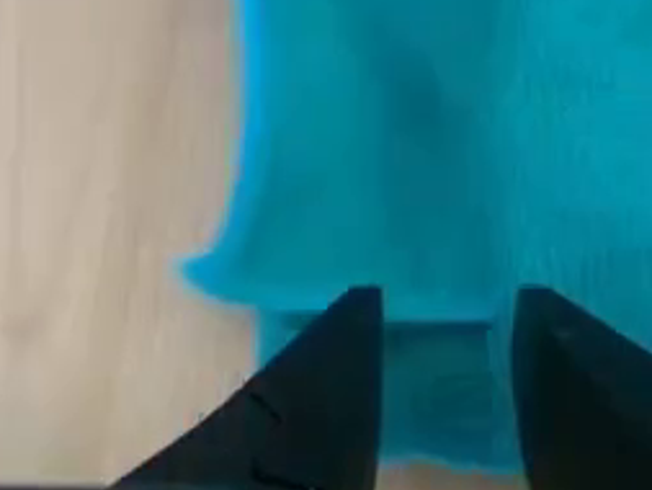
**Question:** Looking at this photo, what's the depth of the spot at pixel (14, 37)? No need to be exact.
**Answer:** 15 centimetres

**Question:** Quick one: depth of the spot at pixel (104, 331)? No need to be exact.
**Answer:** 13 centimetres

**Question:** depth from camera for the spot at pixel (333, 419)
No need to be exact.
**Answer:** 7 centimetres

